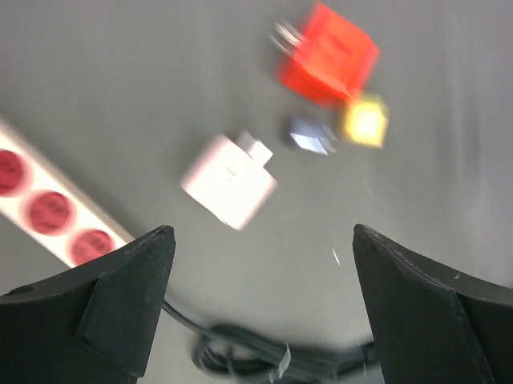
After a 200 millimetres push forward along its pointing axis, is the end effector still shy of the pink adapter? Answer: no
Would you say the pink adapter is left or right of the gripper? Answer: left
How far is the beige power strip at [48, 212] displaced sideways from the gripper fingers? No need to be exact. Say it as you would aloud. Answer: left one hundred seventy-five millimetres
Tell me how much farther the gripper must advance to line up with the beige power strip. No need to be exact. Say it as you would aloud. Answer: sixty-seven millimetres
